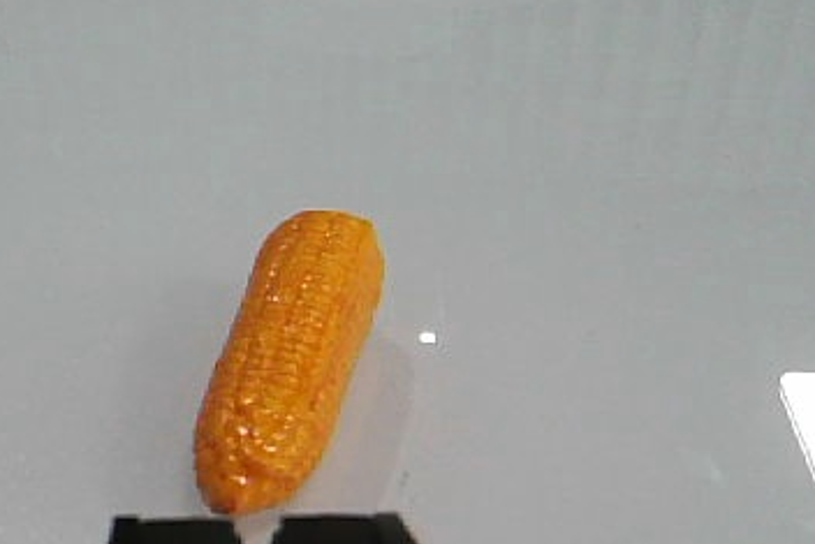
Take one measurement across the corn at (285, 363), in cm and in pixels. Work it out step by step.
Actual size ≈ 3.9 cm
Edges: (226, 343), (346, 385)
Size in the image = √((346 − 226)² + (385 − 343)²) = 127 px
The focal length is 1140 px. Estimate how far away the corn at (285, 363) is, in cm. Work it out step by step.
Depth = focal length × actual size ÷ size in the image = 1140 × 3.9 ÷ 127 = 35.0 cm
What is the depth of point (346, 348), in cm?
35.7
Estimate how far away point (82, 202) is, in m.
0.502
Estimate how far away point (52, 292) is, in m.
0.440
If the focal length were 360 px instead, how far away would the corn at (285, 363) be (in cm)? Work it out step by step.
Depth = focal length × actual size ÷ size in the image = 360 × 3.9 ÷ 127 = 11.1 cm
